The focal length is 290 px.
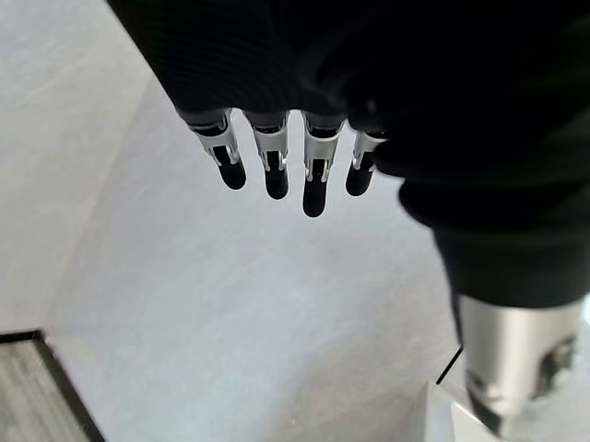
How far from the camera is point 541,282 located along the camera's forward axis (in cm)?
8.6

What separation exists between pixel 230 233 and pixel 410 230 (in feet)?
1.33

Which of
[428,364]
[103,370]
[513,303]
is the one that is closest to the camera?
[513,303]

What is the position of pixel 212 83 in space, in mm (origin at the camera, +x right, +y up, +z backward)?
(-23, 41, -76)

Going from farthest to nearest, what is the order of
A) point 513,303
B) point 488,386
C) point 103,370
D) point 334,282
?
point 103,370, point 334,282, point 488,386, point 513,303

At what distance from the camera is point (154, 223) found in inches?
31.70

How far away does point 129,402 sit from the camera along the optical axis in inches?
28.90

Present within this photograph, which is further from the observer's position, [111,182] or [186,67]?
[111,182]

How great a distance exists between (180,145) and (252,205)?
311mm

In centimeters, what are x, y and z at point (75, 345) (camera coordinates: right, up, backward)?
(-67.1, -32.1, -85.8)

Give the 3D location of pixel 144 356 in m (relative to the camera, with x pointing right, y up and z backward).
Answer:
(-0.402, -0.305, -0.740)

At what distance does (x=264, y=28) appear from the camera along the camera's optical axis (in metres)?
0.05

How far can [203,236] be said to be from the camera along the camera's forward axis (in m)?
0.73

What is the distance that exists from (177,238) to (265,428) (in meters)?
0.49

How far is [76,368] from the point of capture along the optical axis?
32.99 inches

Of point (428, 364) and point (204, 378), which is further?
point (204, 378)

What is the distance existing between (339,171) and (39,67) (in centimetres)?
75.3

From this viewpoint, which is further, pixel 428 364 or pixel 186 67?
pixel 428 364

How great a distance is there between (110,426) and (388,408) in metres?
0.72

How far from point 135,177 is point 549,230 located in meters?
0.98

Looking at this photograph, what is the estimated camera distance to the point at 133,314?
781 mm

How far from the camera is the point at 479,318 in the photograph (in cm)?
10.5

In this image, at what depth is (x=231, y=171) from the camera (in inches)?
6.59
